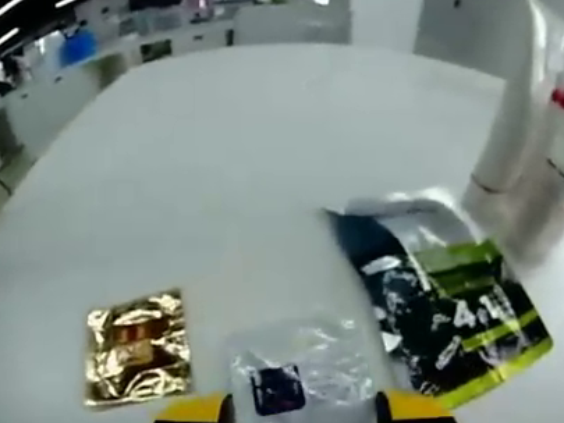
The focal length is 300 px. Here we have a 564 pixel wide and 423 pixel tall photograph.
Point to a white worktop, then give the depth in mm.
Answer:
(224, 149), 285 mm

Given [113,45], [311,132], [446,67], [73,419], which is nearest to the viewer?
[73,419]

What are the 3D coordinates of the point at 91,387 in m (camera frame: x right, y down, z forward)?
(-0.105, 0.087, 0.112)

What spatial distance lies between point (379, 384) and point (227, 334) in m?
0.080

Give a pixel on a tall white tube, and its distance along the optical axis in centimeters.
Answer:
(515, 100), 14.1 centimeters

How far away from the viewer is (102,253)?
0.607ft

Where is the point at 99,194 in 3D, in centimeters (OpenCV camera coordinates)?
(-17.3, -2.4, 24.3)

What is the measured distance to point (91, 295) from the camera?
157 millimetres

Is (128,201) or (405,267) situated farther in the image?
(128,201)

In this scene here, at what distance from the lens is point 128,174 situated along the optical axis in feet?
0.862

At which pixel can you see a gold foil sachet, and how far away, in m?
[137,347], 0.132 m

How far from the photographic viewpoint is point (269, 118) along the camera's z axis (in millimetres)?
342

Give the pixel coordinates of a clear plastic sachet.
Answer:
[298, 374]

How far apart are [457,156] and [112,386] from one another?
37.0 cm

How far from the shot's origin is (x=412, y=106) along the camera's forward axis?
407 mm

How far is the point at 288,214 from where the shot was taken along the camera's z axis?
20.8 centimetres

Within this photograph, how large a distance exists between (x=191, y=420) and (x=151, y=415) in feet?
0.173

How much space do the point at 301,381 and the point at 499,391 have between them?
0.111 meters

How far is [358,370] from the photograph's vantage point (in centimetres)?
12.2

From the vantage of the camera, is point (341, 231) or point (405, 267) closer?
point (405, 267)

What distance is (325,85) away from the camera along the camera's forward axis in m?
0.457
